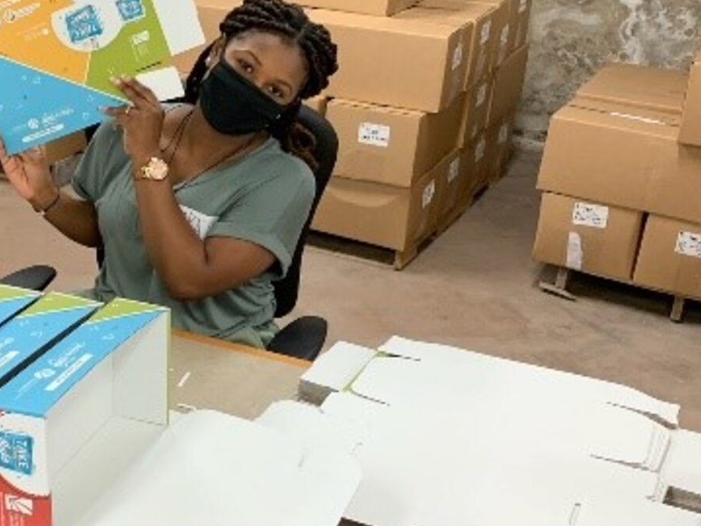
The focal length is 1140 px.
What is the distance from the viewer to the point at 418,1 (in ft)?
12.9

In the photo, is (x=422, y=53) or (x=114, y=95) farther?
(x=422, y=53)

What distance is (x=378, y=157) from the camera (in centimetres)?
375

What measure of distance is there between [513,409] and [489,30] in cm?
264

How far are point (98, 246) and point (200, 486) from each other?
40.6 inches

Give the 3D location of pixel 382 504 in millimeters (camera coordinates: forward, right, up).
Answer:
(1357, 35, -281)

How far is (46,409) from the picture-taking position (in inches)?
39.2

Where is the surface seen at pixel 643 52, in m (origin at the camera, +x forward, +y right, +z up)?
(4.82, 1.17, 0.85)

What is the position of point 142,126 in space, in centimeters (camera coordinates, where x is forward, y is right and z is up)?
(172, -32, 21)

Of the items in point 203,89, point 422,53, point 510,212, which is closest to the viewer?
point 203,89

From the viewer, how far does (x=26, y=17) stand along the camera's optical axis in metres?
1.48

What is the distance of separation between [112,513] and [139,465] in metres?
0.09

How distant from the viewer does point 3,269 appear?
11.9 ft

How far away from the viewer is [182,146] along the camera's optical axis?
199 centimetres

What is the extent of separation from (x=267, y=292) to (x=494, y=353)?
153 centimetres

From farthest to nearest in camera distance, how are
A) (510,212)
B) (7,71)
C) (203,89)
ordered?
(510,212) → (203,89) → (7,71)

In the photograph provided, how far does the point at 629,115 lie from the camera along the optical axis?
3.81m

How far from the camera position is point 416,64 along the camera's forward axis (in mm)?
3582

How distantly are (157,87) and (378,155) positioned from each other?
220 centimetres

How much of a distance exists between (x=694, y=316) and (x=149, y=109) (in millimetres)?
2656

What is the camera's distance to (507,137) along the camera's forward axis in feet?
16.1

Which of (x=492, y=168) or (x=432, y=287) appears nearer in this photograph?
(x=432, y=287)

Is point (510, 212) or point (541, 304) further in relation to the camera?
point (510, 212)
